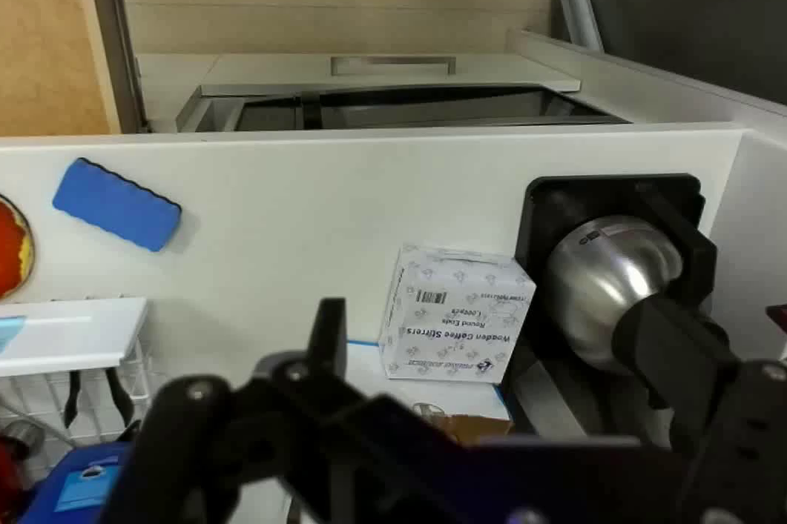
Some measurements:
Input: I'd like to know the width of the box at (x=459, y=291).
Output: 158 millimetres
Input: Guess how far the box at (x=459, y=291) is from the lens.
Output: 593 millimetres
